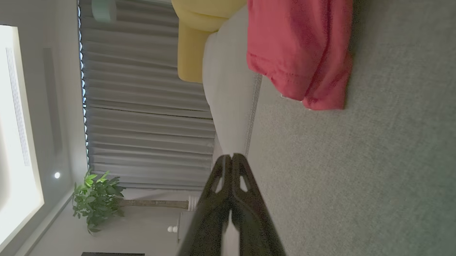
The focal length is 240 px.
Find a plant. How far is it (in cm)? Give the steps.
Position in the image: (96, 197)
Edge pixels: (96, 231), (99, 177)
Span in the image = sqrt((99 - 96)^2 + (231 - 177)^2) = 54 px
Physical span: about 74.8 cm
Distance = focal length * physical span / span in the image = 240 * 74.8 / 54 = 332.4 cm
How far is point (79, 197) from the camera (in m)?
3.231
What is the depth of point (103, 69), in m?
3.451
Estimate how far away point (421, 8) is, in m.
0.118
